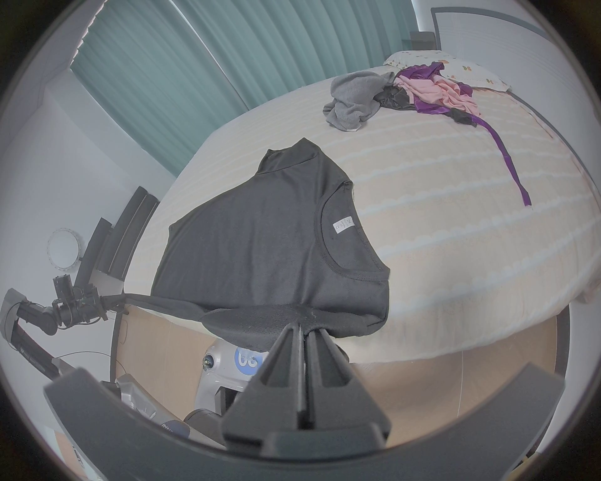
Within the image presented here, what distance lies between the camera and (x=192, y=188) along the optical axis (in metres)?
0.62

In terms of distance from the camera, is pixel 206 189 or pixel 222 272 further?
pixel 206 189

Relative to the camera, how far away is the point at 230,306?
0.26 m

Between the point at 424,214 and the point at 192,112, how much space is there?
2.20 metres

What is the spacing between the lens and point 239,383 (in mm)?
335

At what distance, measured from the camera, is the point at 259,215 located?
0.34 m

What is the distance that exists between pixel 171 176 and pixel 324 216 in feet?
9.15

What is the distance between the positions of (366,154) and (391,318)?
31.6 centimetres

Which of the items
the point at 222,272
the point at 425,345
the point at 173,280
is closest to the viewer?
the point at 425,345

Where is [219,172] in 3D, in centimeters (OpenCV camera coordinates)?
(-31.9, -26.7, 56.8)

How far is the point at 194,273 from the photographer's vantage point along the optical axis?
33.9 cm

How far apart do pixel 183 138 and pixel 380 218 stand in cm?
238.5

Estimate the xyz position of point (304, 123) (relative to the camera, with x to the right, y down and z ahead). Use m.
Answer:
(0.015, -0.409, 0.494)

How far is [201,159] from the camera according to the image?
821mm

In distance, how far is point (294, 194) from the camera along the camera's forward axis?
1.066 ft

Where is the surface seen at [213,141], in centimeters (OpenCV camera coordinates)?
(-61.2, -69.9, 95.2)

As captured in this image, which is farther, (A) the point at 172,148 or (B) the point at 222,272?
(A) the point at 172,148

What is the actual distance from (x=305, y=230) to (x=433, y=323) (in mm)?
228

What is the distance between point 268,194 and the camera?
1.169 feet

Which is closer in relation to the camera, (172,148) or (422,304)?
(422,304)

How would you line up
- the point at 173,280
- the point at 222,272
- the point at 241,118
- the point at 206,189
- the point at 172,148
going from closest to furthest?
the point at 222,272 < the point at 173,280 < the point at 206,189 < the point at 241,118 < the point at 172,148

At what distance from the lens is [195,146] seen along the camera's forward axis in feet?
5.42

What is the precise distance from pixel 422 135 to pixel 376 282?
360mm
